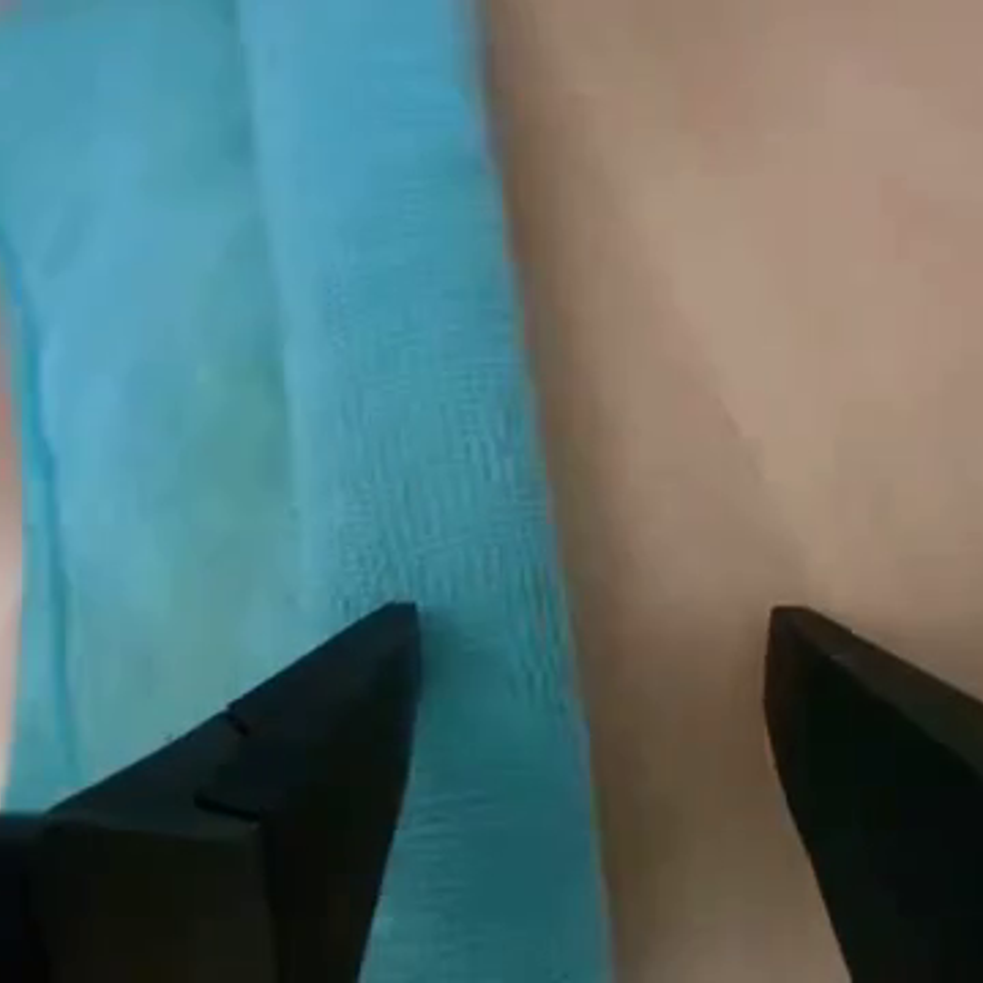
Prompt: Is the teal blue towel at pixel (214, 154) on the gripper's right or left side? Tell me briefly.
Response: From what I can see, left.

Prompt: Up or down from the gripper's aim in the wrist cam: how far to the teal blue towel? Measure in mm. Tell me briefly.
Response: Estimate: 60 millimetres up.

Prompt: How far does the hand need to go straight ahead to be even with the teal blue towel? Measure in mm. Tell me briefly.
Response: 90 millimetres or so.

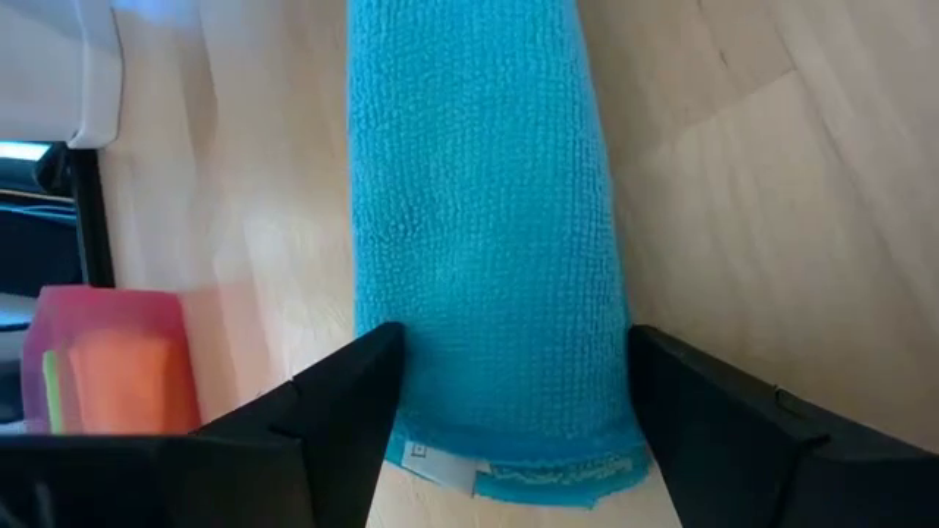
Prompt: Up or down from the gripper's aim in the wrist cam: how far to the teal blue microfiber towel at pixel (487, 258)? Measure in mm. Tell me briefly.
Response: Estimate: 21 millimetres up.

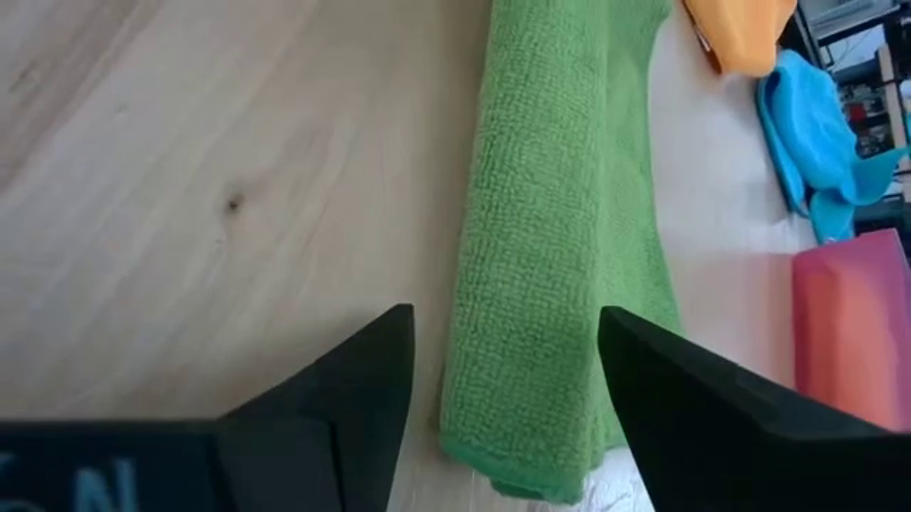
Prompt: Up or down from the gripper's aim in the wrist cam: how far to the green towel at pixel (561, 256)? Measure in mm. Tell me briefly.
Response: Estimate: 17 millimetres up.

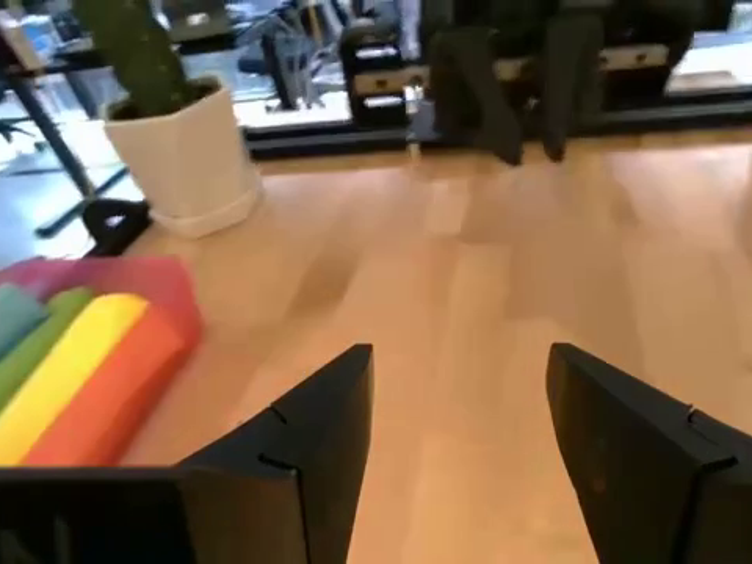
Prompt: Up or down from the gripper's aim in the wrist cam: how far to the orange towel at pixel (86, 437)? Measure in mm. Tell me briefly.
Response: Estimate: 146 millimetres down.

